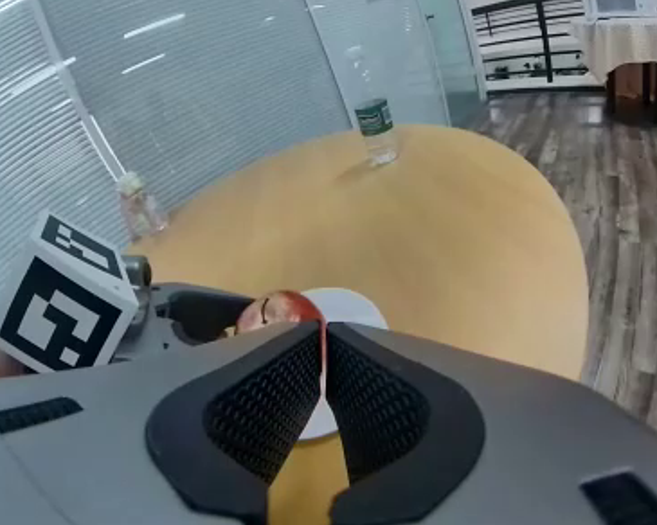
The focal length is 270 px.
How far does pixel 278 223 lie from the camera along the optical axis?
489 mm

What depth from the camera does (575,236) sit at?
9.07 inches

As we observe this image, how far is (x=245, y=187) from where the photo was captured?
70.7 cm

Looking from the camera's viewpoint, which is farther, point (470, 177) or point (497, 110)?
point (497, 110)

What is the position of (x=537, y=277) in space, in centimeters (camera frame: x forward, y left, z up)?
(22.7, -19.6, -2.5)

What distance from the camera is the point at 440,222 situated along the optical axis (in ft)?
1.096

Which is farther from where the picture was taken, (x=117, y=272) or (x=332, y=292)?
(x=332, y=292)

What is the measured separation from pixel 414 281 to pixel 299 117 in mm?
1106

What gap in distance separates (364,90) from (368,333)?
1.474 ft

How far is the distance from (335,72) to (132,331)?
56.05 inches

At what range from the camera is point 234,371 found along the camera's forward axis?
2.95 inches

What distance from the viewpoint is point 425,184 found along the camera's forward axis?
0.407 meters

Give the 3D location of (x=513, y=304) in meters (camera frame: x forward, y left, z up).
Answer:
(0.223, -0.163, -0.045)

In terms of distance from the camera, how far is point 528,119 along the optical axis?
179.0cm

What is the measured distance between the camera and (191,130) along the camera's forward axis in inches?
33.77

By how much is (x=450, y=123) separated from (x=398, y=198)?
86.34 inches

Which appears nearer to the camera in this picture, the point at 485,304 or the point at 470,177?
the point at 485,304

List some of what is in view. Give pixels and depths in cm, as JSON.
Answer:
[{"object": "apple", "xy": [278, 310], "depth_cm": 21.7}]
